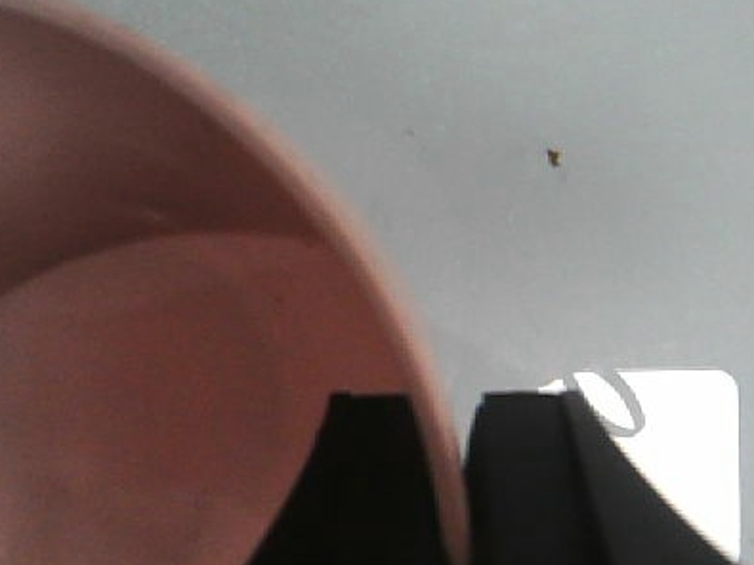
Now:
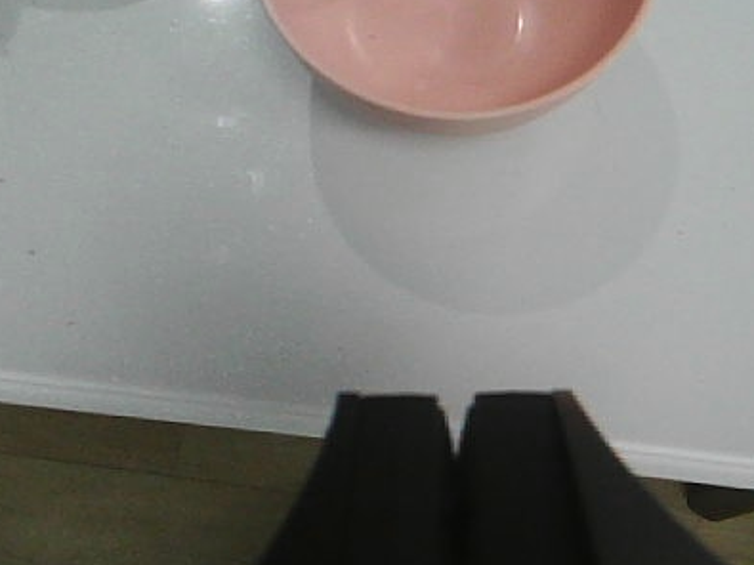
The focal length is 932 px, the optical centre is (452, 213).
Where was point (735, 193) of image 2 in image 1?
[749, 514]
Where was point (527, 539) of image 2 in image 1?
on the gripper
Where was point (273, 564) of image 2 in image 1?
on the gripper
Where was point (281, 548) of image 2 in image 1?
on the gripper
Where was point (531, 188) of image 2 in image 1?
out of view
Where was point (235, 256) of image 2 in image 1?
out of view
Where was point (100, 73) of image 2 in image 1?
out of view
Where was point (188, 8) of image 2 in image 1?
out of view
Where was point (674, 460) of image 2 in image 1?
out of view
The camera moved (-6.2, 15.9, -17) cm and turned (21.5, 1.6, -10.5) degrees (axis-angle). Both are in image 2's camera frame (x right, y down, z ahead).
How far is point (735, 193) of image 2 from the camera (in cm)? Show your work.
Same point in image 1: (749, 514)
Lens distortion: small
Without the rotation = (749, 514) rotated by (-21.5, -1.6, 10.5) degrees = (678, 1037)
Disparity in y = 1037 − 193 = 844 px
Pixels from centre = 1037 − 213 = 824 px
Depth = (focal length × move down − pixels from centre × move ahead) / disparity = (932 × 15.9 − 824 × (-17)) / 844 = (14818.8 − (-14008)) / 844 = 28826.8 / 844 = 34.2 cm
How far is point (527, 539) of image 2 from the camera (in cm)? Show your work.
Same point in image 1: it moves with the camera, so can't triangulate
Estimated depth ≈ 8.5 cm
